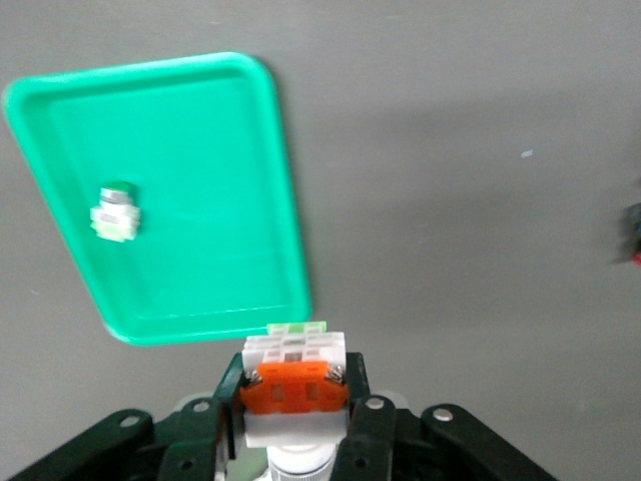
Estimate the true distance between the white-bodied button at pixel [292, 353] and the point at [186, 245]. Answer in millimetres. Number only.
376
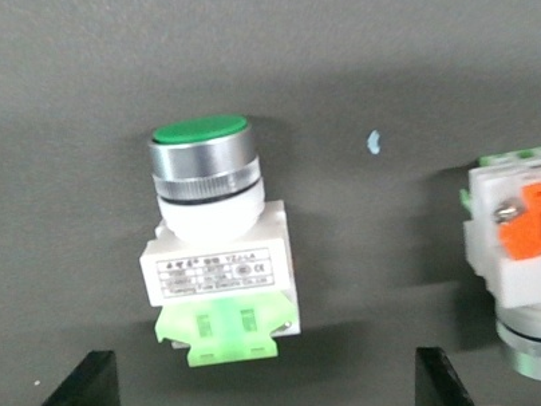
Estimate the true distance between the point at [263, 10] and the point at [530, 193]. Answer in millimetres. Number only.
83
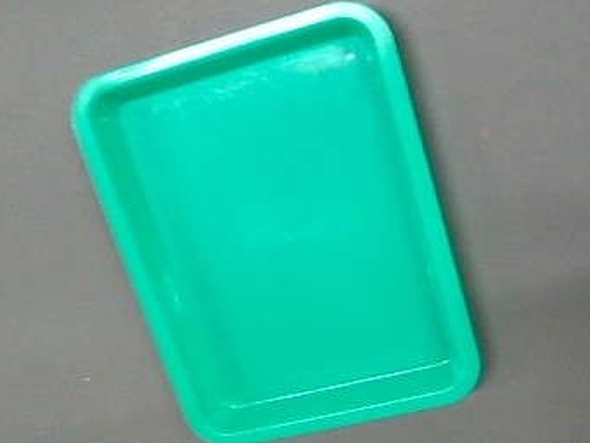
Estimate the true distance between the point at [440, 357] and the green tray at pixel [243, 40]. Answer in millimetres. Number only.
302
